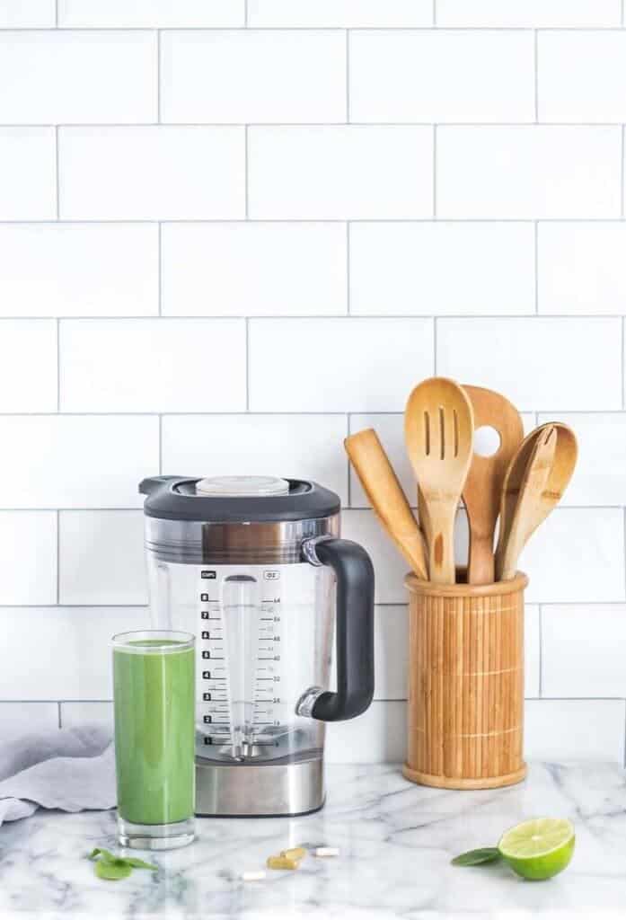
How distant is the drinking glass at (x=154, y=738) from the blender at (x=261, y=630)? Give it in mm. Around 122 mm.
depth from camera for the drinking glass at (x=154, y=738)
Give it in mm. Maybe 1269 mm.
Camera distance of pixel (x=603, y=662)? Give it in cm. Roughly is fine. Somewhere near 151 cm.
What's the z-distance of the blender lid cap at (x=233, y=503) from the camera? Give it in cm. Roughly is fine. Somewhere near 132 cm.
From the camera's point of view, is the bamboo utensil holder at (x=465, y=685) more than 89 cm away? Yes
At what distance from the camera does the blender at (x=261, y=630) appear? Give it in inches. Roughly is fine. Close to 53 in.
